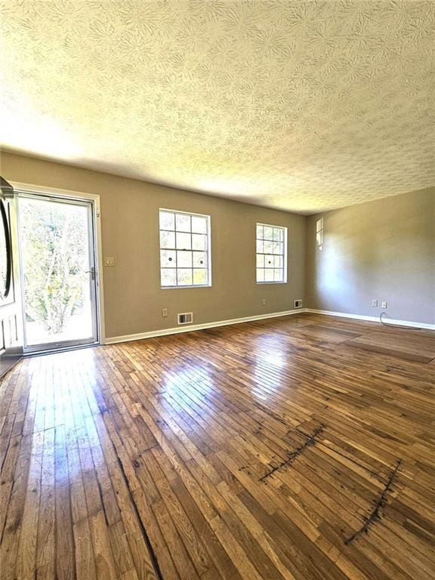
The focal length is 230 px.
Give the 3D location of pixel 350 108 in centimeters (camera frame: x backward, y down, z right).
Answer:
(-207, -162, 118)

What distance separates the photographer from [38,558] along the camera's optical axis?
2.80ft

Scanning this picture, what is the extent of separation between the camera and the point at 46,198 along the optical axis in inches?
125

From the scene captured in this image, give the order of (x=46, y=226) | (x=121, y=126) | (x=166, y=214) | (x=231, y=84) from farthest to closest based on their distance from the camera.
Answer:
(x=166, y=214)
(x=46, y=226)
(x=121, y=126)
(x=231, y=84)

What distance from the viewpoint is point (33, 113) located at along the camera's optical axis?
7.09 ft

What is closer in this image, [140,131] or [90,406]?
[90,406]

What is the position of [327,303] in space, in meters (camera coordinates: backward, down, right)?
(-5.92, 0.34, 2.80)

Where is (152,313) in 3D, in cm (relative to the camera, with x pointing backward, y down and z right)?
(-398, 41, -112)

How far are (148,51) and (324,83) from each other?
1.30 m

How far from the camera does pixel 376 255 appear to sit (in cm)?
498

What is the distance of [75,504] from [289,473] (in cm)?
104

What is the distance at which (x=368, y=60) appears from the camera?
5.20 feet

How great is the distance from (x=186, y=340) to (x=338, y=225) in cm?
455

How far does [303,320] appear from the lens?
525cm

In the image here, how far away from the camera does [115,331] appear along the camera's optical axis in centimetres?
364

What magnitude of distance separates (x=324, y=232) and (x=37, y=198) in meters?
5.81

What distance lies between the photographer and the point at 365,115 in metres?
2.19

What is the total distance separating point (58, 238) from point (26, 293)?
2.83ft

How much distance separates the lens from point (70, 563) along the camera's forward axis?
33.0 inches

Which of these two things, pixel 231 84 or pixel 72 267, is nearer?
pixel 231 84

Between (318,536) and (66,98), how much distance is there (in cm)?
325

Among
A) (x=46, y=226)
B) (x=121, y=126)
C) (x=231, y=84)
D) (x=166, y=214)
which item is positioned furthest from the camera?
(x=166, y=214)

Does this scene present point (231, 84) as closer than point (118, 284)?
Yes
